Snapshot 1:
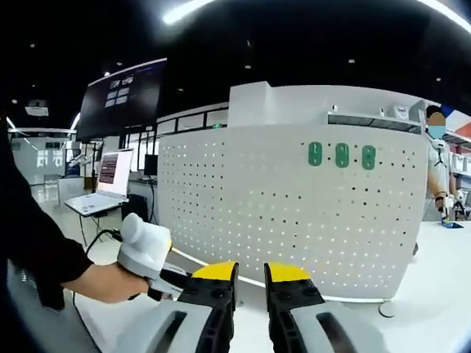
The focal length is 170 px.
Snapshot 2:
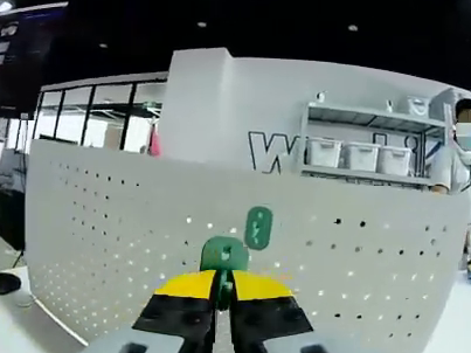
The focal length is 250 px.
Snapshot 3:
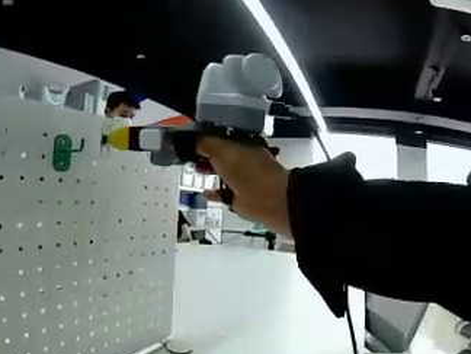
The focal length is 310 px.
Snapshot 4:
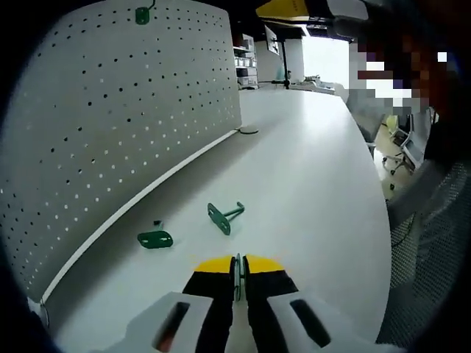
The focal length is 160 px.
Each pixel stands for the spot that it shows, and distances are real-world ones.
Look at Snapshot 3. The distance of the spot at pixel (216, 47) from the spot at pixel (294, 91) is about 1.74 m.
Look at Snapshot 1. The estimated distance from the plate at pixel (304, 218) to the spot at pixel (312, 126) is 0.18 m.
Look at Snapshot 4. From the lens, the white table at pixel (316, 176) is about 0.23 m away.
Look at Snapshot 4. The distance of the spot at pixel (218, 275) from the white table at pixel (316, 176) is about 0.21 m.
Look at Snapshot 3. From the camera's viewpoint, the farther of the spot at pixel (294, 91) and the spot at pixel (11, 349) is the spot at pixel (294, 91).
